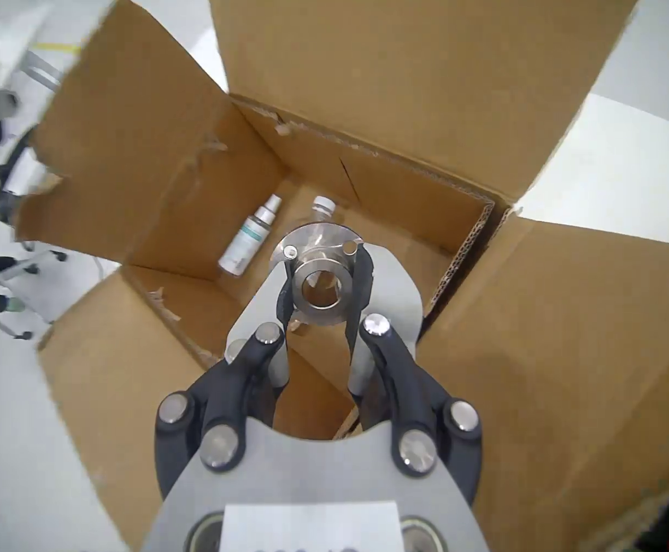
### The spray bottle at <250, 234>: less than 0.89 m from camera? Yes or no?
yes

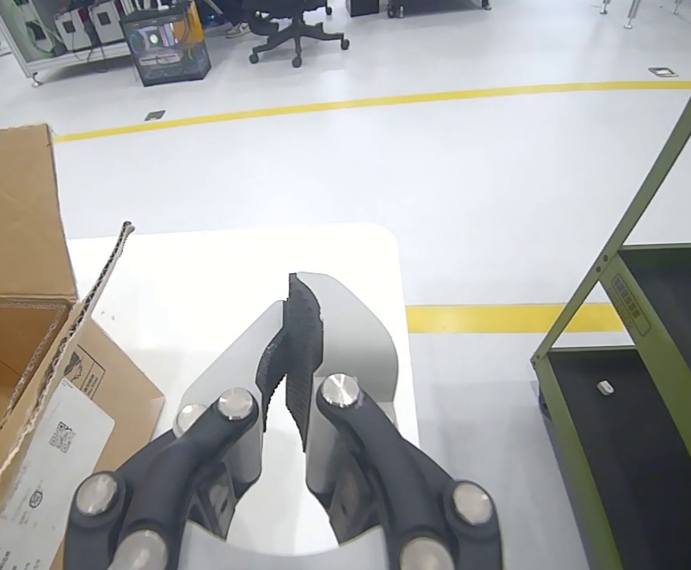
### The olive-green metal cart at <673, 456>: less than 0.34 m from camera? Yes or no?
no

